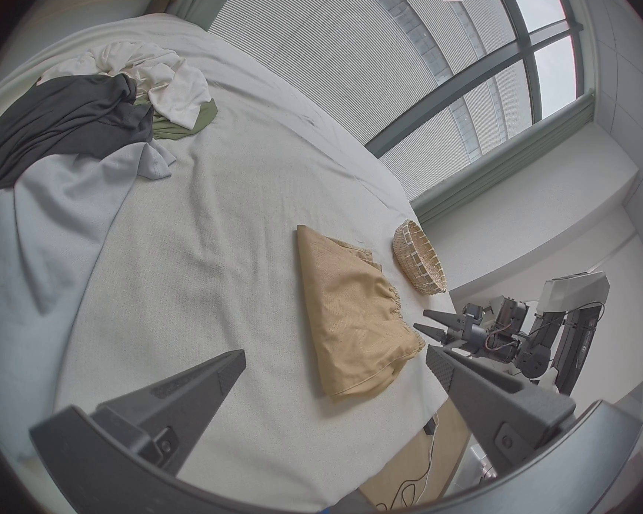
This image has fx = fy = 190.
### In this image, which is closer: point [361, 426] or point [378, 151]? Tell me briefly.
Between point [361, 426] and point [378, 151], the lens is nearest to point [361, 426].

### Does point [240, 279] or point [419, 189] sit farther from the camera? Tell me briefly.
Seen from the camera, of point [240, 279] and point [419, 189] the further one is point [419, 189].

### What is the Euclidean distance between point [361, 426] and point [484, 210], in cm? Tell me briefly.
The direct distance between point [361, 426] and point [484, 210] works out to 215.0 centimetres.

### Who's closer to the camera, point [465, 123] or point [484, 210]? Tell me briefly.
The nearer to the camera, of point [465, 123] and point [484, 210], is point [465, 123].

### What's the distance from my viewpoint to point [263, 312], in cm? Tell me briefly.
The estimated depth of point [263, 312] from the camera is 21.9 centimetres.

